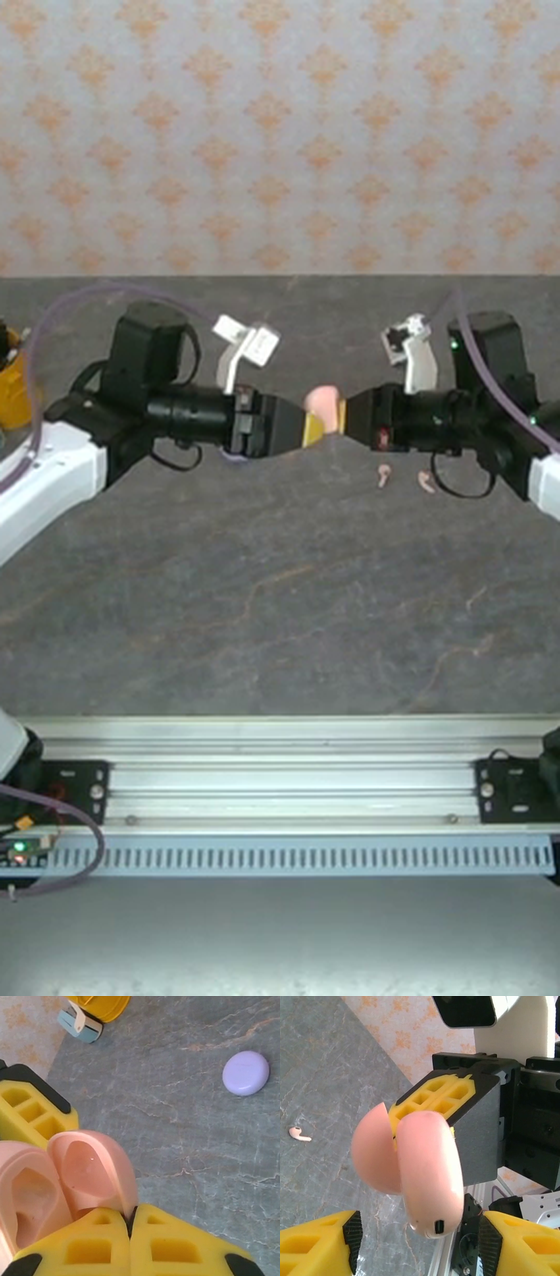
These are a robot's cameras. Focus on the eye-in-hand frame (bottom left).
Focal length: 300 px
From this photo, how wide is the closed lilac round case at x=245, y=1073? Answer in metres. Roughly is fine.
0.05 m

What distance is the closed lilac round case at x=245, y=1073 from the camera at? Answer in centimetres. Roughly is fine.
31 cm

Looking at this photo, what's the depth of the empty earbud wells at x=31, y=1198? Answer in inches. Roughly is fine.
3 in

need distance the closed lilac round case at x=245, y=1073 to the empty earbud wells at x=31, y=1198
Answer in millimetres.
281 mm

